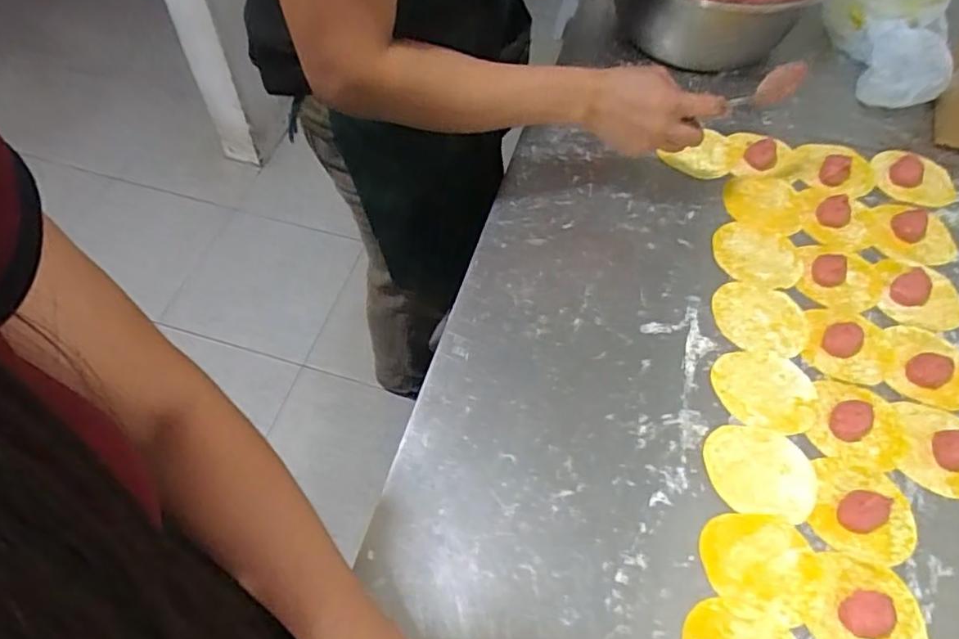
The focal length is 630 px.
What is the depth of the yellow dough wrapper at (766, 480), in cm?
53.1
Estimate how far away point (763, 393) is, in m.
0.570
